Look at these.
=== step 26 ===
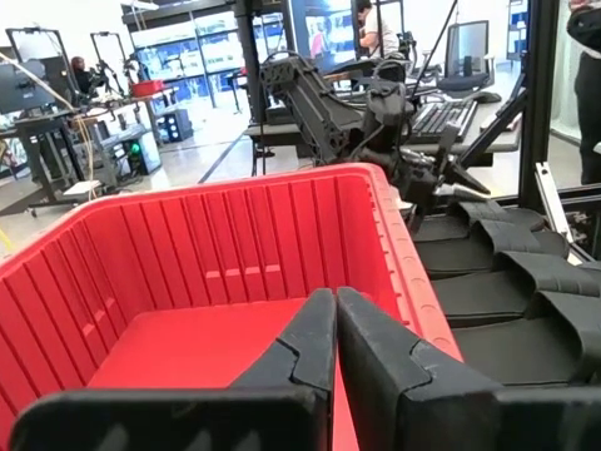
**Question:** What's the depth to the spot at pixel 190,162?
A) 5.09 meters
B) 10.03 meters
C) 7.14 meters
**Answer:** A

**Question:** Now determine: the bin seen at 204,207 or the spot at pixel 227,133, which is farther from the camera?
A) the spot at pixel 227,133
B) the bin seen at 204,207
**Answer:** A

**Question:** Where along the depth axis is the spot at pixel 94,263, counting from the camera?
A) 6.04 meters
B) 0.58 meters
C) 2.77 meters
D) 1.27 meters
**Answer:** B

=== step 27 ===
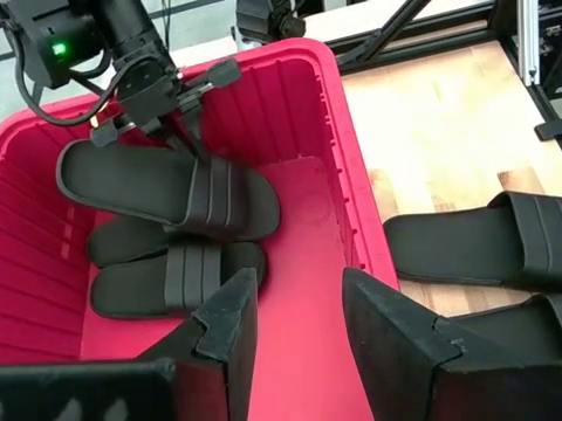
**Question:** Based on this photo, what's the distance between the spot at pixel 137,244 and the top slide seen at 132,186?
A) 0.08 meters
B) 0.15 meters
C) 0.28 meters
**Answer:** B

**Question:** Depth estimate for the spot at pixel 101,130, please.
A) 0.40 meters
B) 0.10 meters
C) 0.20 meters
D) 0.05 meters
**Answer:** A

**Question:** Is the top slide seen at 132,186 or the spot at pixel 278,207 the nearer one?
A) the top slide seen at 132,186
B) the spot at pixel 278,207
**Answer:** A

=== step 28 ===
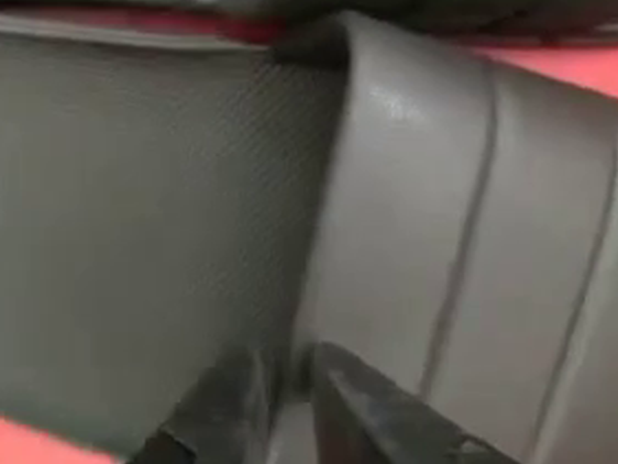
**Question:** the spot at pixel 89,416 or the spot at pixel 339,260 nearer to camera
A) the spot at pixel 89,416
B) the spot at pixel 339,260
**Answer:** B

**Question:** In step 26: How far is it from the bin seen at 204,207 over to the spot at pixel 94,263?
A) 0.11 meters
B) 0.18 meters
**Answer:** B

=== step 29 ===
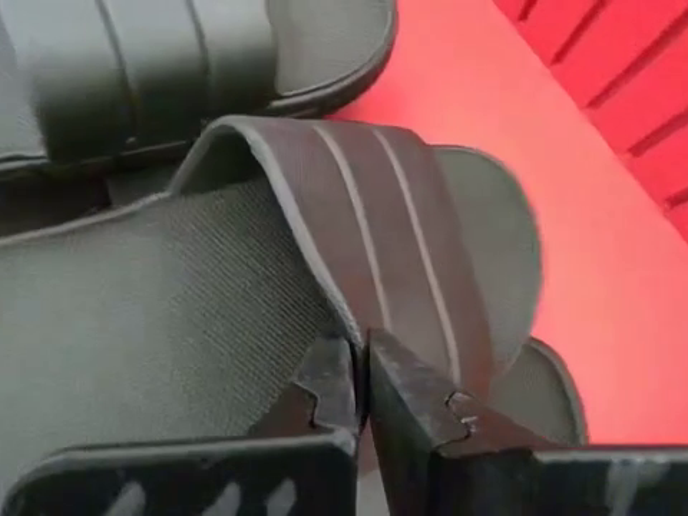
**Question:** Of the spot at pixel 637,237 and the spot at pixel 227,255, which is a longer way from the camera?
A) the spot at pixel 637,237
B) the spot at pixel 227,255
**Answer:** A

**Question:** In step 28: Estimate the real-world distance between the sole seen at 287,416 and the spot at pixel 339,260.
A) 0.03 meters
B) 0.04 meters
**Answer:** A

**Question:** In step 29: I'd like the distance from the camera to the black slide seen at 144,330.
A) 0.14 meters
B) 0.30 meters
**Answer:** A

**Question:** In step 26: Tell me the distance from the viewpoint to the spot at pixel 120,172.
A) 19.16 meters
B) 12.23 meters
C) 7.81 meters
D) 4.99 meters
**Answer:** D

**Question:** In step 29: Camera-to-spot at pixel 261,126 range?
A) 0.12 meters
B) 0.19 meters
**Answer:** A

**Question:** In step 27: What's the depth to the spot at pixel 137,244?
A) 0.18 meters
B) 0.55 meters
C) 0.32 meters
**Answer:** B

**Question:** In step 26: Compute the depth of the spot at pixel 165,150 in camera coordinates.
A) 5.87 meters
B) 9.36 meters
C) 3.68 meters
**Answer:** A

